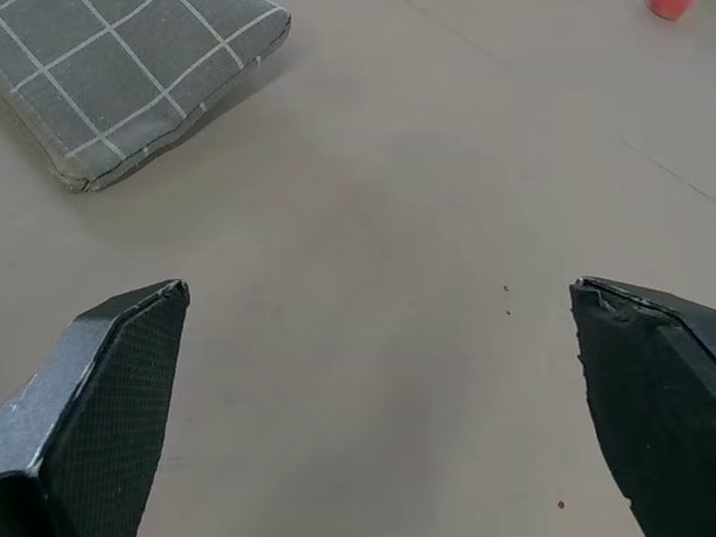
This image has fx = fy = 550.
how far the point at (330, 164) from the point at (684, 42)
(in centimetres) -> 32.2
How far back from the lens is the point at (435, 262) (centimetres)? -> 24.7
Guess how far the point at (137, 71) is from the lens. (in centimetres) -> 23.6
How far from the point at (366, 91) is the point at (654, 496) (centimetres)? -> 25.7
